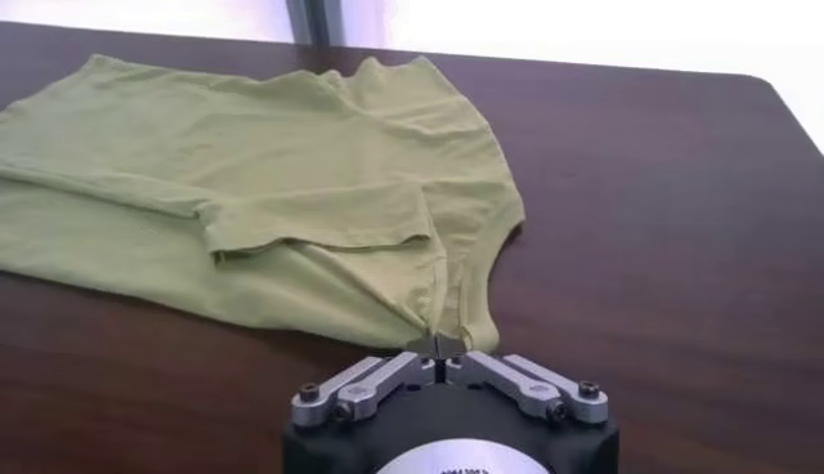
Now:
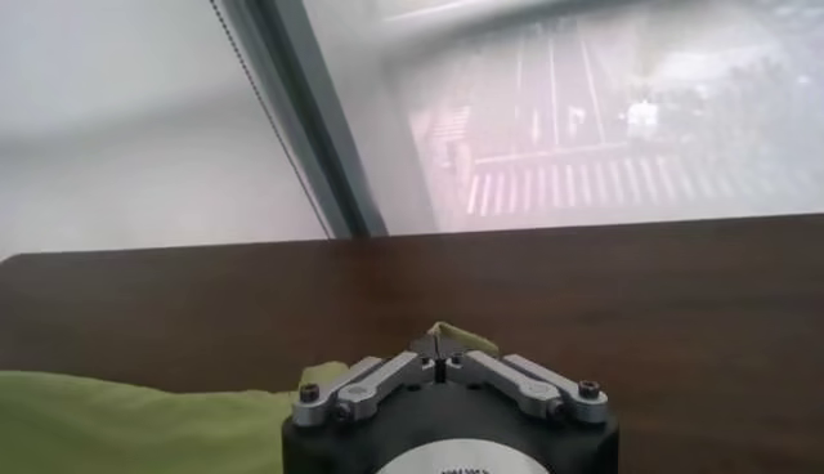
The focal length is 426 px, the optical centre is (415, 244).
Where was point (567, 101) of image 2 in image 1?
out of view
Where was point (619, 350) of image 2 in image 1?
[514, 115]
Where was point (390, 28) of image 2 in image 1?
out of view
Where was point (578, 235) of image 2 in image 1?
[503, 62]
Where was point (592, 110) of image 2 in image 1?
out of view
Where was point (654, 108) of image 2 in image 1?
out of view
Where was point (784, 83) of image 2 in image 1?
out of view
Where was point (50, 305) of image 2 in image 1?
[30, 57]
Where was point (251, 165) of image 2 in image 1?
out of view
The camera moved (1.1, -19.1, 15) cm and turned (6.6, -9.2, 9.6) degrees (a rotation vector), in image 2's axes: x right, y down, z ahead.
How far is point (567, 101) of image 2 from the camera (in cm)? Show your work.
Same point in image 1: out of view, so can't triangulate
Estimated depth ≈ 51.1 cm
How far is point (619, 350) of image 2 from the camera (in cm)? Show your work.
Same point in image 1: (514, 115)
Lens distortion: small
Corrected for the turn = (514, 115) rotated by (-6.6, 9.2, -9.6) degrees = (565, 142)
Parallax in y = 142 - 350 = -208 px
Pixels from centre = 142 - 244 = -102 px
Depth = (focal length * move down - pixels from centre * move ahead) / parallax = (426 * (-19.1) - (-102) * 15) / (-208) = (-8136.6 - (-1530)) / (-208) = -6606.6 / (-208) = 31.8 cm
